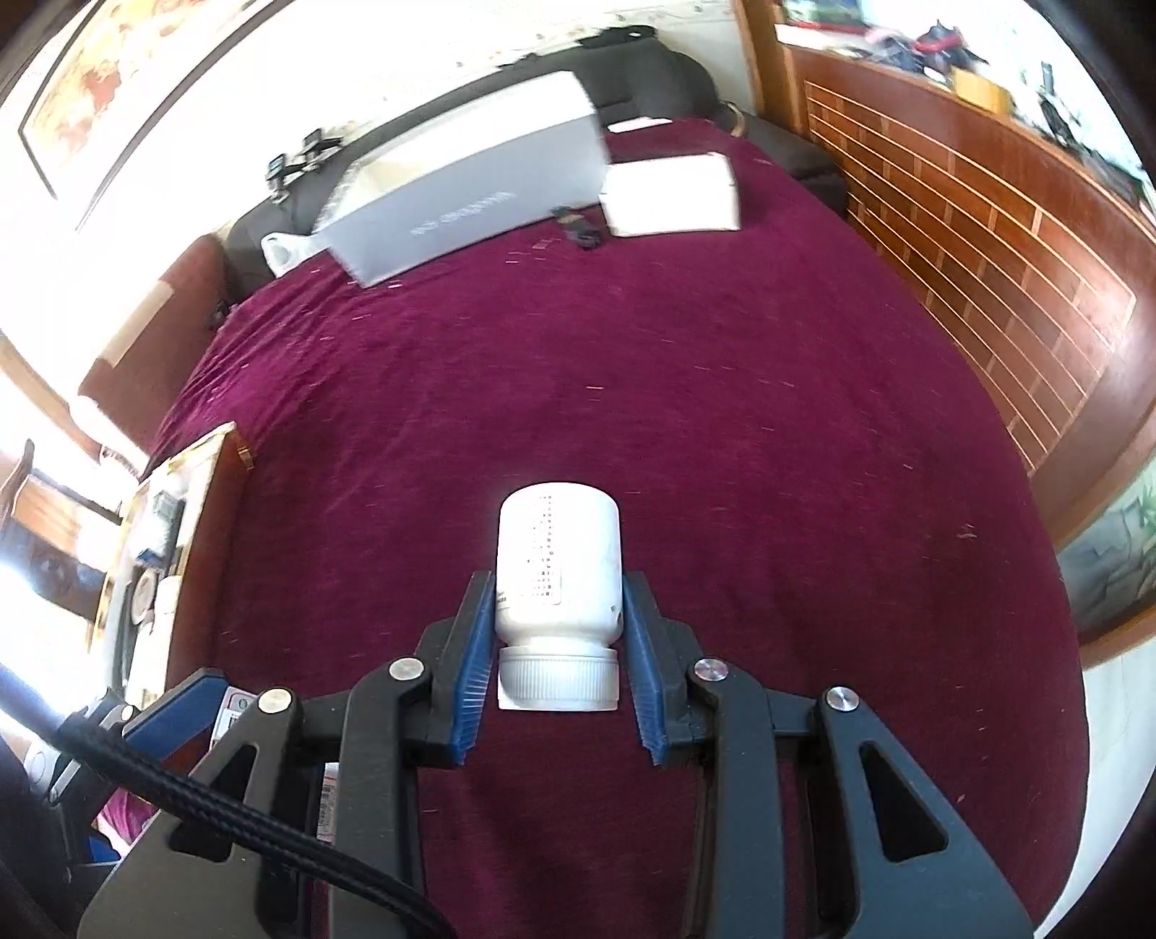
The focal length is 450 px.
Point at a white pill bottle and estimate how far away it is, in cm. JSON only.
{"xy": [558, 570], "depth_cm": 9.8}
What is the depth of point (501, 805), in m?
0.139
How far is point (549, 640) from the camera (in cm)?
9.5
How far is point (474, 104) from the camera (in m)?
0.375
